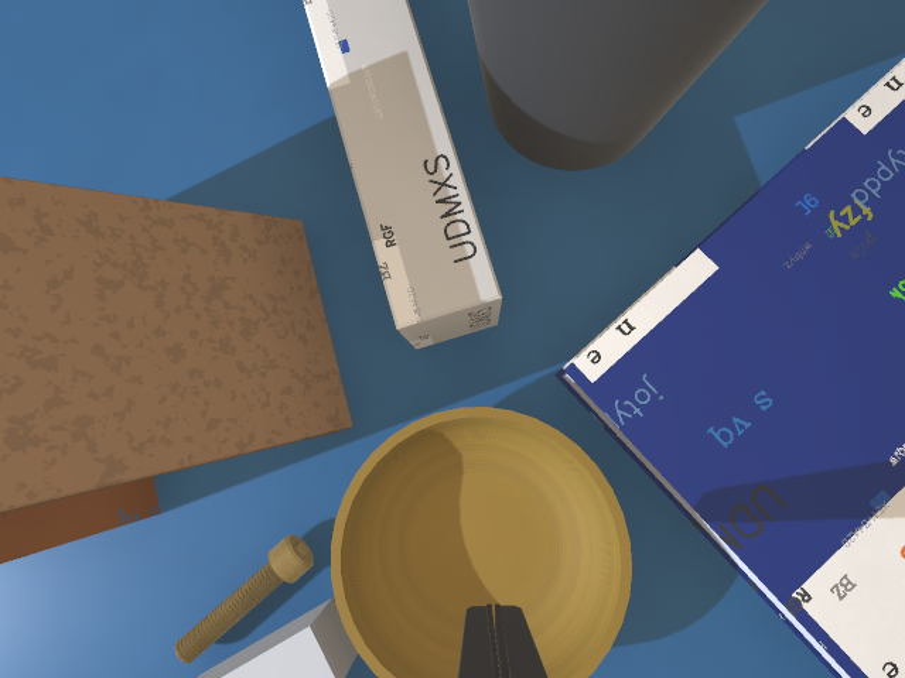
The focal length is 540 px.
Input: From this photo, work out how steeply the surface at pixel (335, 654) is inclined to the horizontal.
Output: 90°
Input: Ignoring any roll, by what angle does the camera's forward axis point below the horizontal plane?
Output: 82°
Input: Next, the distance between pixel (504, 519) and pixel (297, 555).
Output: 64 mm
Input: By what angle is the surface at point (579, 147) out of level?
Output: 83°
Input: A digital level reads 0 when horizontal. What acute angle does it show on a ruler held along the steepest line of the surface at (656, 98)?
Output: 83°
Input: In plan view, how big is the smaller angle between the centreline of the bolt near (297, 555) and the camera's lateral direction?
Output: 41°
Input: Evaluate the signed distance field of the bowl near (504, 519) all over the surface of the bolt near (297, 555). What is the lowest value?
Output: 14 mm
